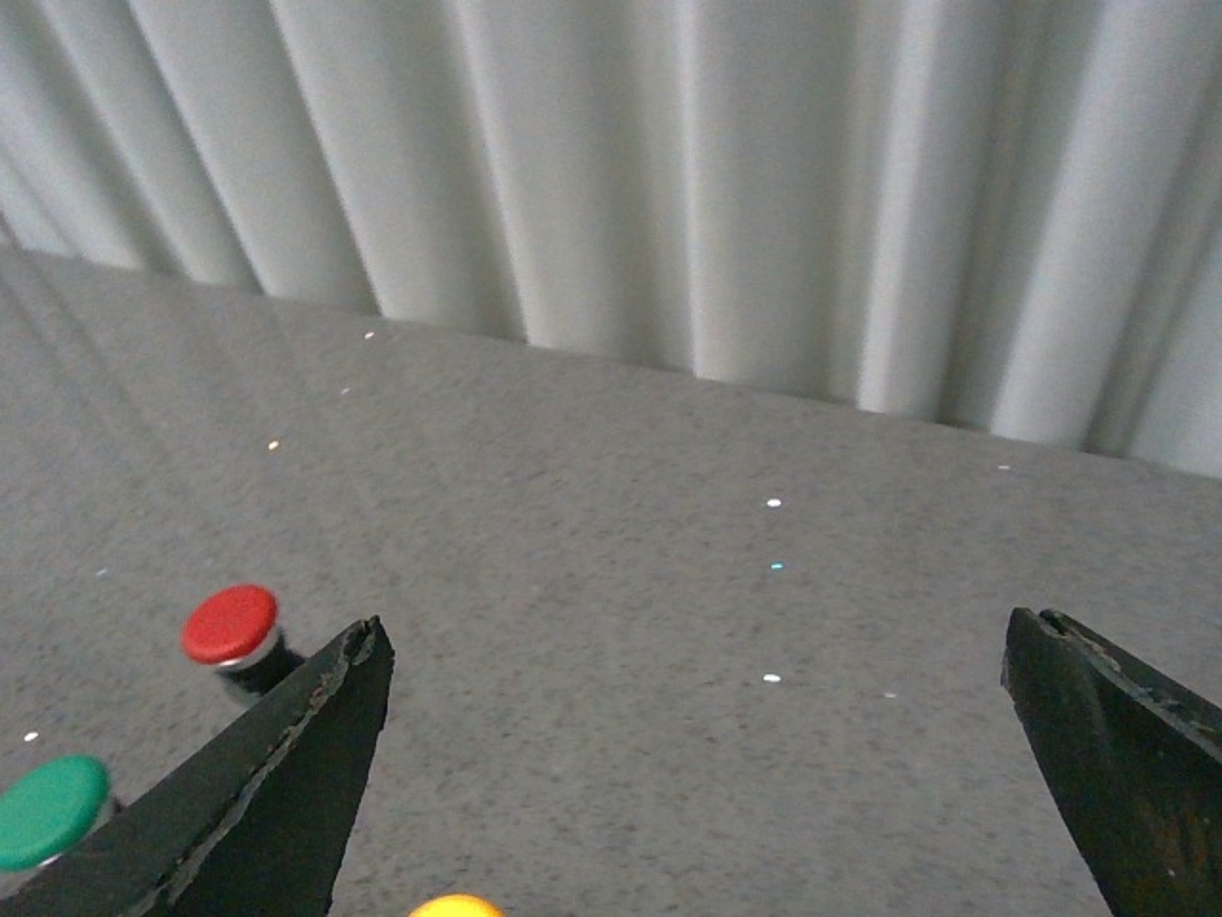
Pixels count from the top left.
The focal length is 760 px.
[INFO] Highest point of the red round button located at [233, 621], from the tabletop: 7.5 cm
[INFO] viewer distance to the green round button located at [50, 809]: 25.6 cm
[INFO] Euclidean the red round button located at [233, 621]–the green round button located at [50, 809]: 8.5 cm
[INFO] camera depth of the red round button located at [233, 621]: 31.4 cm
